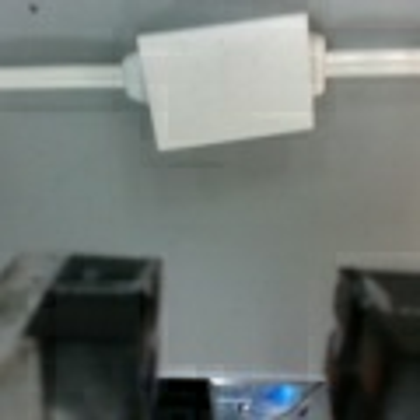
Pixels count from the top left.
**Question:** After turning the printed photo 180 degrees, which side of the white block @ (222,82) is the white bar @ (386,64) on, left or right?
**Answer:** left

**Question:** Splitting the image down the middle and listing items per half, on which half's list, right or left, does the white bar appear?
**Answer:** right

